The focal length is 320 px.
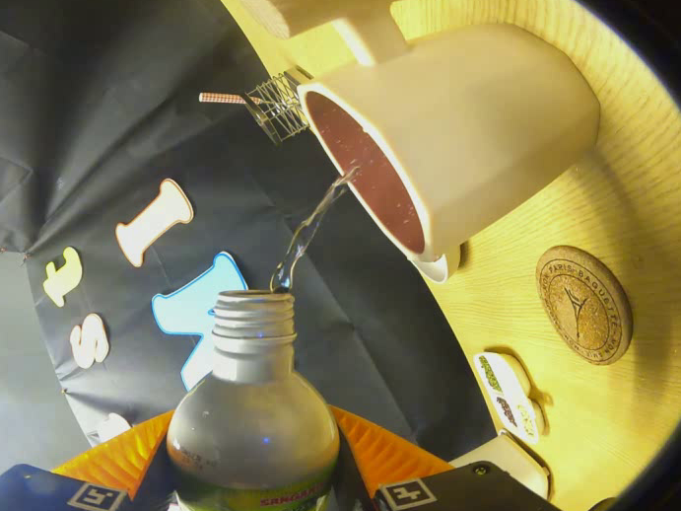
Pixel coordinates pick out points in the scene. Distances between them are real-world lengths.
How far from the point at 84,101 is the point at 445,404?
126.7 cm

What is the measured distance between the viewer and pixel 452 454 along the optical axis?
0.541 metres

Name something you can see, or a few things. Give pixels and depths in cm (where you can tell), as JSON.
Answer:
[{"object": "desk", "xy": [639, 200]}, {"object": "cup", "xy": [461, 141], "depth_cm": 6.5}, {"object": "thin clear stream", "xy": [308, 230]}, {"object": "small packet", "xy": [509, 394], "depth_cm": 29.2}, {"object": "bottle", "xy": [252, 447], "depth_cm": 7.8}, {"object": "coaster", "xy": [583, 305]}]

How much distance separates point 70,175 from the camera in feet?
2.593

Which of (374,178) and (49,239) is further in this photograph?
(49,239)

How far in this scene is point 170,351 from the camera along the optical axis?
2.315ft

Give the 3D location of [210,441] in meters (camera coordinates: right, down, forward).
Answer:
(-0.036, 0.066, 0.078)

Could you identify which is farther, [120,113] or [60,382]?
[60,382]

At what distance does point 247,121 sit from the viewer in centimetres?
77.4

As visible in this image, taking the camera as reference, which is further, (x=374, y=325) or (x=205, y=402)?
(x=374, y=325)

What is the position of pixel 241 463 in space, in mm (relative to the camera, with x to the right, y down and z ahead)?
(-25, 72, 75)

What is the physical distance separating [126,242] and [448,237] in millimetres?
976

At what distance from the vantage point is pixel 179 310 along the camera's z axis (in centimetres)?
72.0

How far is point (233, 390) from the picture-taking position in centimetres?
8.9

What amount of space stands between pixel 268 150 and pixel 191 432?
0.764 m

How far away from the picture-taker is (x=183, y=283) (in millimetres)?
732

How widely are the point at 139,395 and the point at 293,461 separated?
0.914m

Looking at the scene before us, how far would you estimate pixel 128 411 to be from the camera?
708 millimetres
